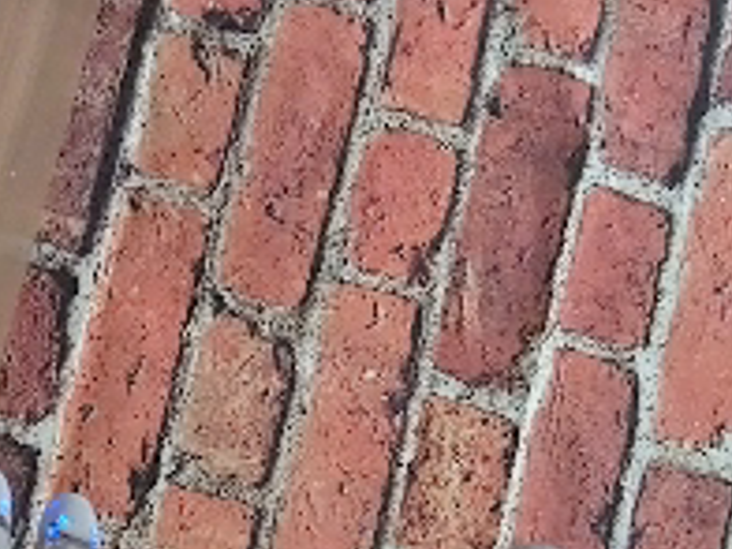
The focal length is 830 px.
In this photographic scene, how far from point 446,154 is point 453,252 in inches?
2.20

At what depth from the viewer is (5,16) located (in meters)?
0.271

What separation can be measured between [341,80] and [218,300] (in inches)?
5.86

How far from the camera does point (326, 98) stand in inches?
22.16

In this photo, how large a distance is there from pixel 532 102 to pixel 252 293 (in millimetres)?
205

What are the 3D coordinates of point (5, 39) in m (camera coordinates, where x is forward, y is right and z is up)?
(0.279, -0.120, 0.077)

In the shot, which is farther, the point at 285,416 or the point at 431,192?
the point at 431,192

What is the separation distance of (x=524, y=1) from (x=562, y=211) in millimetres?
124

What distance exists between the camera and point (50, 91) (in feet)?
1.333

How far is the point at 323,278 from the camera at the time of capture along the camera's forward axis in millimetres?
535

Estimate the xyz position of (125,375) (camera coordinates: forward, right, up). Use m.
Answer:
(0.480, -0.138, -0.051)

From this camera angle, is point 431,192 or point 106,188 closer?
point 106,188

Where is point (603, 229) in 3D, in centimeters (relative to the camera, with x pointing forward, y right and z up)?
(59.9, 13.0, 1.9)

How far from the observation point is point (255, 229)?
1.733ft

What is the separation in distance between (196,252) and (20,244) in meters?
0.122

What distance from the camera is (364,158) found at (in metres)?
0.561

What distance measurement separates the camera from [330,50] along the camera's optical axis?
1.875 feet

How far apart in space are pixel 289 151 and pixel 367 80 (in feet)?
0.211

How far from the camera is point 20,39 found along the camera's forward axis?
30.2 cm

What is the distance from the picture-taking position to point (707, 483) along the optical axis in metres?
0.583
